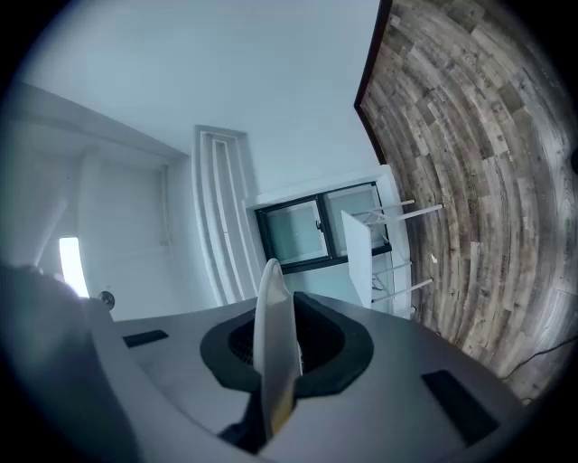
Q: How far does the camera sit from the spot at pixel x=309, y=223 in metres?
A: 1.79 metres
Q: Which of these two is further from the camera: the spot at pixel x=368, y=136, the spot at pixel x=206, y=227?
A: the spot at pixel x=368, y=136
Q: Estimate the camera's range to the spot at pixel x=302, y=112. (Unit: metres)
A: 1.37 metres
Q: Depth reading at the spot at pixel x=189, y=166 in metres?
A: 1.56 metres
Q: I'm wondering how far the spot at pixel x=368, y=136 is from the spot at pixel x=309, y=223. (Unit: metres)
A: 1.34 metres
